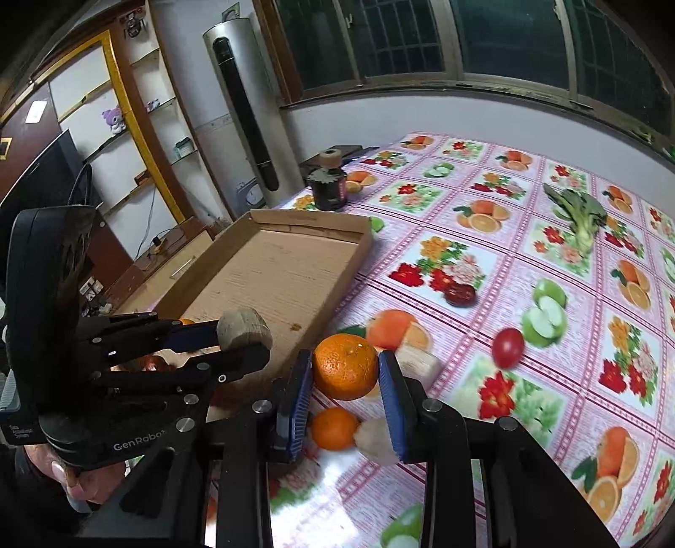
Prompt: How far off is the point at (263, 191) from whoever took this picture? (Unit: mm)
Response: 1983 millimetres

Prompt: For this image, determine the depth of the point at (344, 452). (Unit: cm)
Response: 16.3 centimetres

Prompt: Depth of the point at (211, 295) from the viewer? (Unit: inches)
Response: 12.0 inches

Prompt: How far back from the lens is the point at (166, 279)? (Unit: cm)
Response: 148.2 centimetres

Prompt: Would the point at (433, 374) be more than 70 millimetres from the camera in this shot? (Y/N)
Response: Y

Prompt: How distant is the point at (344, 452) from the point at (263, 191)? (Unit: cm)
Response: 215.9 centimetres

